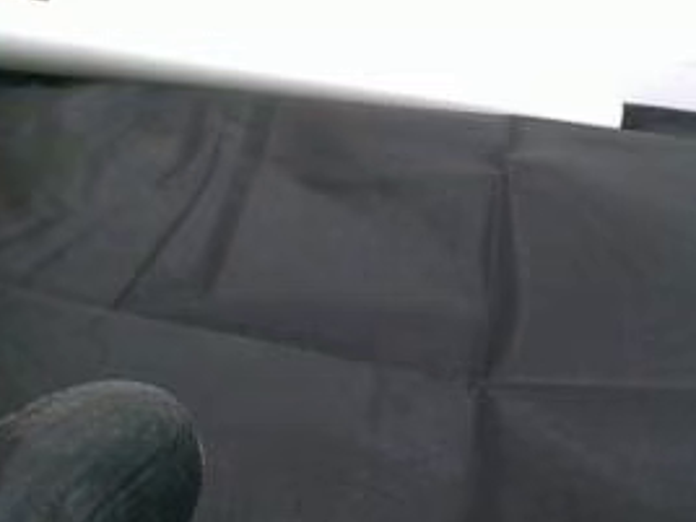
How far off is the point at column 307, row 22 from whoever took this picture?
53.4 cm
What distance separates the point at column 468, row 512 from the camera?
23.9 cm
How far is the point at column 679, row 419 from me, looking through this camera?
28.1 cm
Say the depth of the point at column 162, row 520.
8.8 cm
